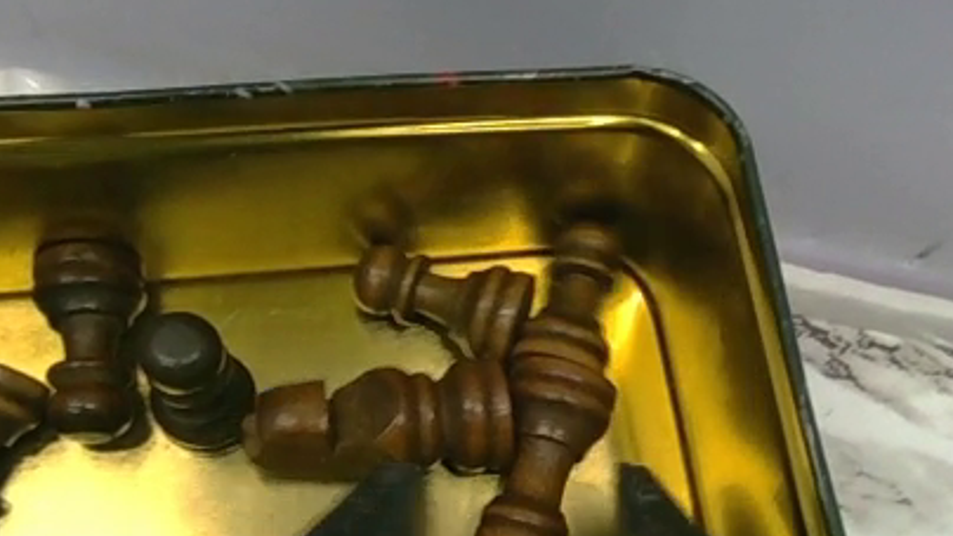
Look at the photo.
(1) I need the width of the dark pawn at (204, 386). Give it in cm.
Solution: 1.4 cm
